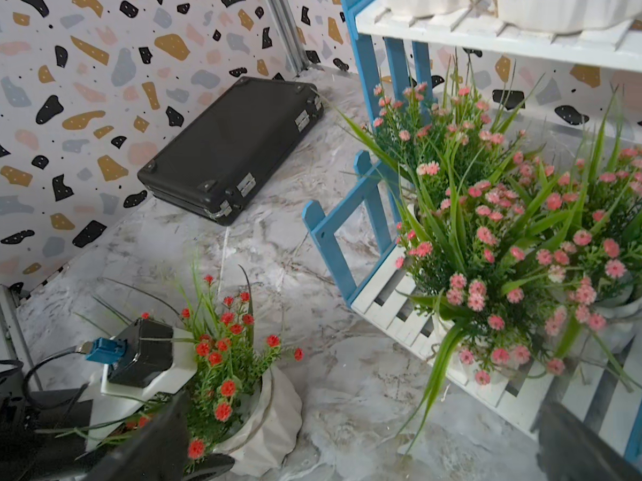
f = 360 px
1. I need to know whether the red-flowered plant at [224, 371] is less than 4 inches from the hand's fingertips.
Nope.
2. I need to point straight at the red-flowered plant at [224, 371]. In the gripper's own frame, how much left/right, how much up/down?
Left 4.2 inches, then down 5.0 inches.
